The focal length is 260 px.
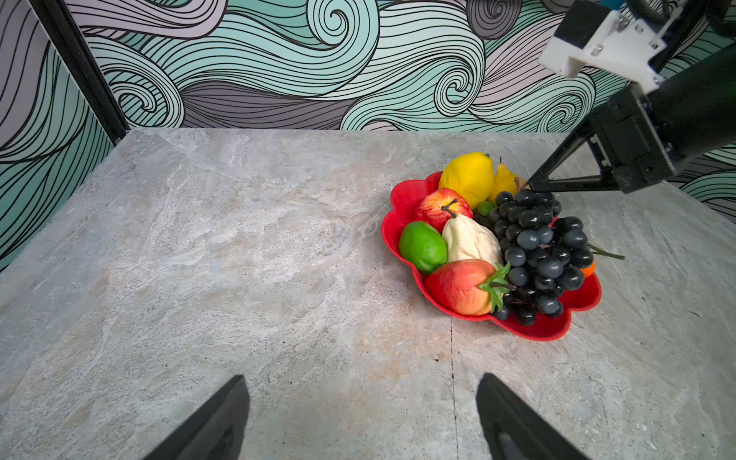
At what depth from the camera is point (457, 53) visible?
561 millimetres

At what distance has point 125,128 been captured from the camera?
525 mm

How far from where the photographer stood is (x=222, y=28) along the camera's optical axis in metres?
0.464

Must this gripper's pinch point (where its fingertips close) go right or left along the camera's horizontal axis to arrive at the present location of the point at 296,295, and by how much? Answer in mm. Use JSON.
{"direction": "left", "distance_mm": 75}

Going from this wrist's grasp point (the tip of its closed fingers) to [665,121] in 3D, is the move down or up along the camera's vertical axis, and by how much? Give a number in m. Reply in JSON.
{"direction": "up", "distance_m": 0.126}

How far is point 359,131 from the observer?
593 millimetres

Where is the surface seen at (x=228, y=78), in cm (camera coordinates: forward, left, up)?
(51.3, 26.7, 29.4)

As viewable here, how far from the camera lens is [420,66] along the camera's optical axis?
0.565 metres

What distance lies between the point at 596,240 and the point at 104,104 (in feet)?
2.927

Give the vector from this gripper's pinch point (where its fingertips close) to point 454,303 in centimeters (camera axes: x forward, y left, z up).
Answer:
(14.1, -8.4, -0.7)

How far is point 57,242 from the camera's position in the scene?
0.313 meters

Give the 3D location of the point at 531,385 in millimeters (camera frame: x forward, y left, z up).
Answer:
(254, -167, -137)

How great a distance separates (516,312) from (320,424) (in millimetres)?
208

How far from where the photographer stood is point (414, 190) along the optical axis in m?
0.382

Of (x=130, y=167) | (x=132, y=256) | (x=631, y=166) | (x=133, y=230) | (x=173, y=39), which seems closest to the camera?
(x=631, y=166)

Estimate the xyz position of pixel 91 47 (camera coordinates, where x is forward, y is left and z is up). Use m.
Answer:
(0.447, 0.469, 0.307)

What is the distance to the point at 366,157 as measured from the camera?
51.9cm

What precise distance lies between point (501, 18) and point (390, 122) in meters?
0.291

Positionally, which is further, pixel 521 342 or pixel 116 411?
pixel 521 342

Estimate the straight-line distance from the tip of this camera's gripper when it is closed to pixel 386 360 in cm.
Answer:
17.7

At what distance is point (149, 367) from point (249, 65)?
19.90 inches

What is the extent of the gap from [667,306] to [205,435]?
0.517m

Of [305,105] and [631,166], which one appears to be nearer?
[631,166]

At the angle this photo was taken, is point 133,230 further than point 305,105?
No

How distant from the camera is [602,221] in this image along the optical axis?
448mm

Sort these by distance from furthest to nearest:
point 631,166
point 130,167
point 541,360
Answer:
point 130,167, point 541,360, point 631,166

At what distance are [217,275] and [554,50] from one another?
0.397 m
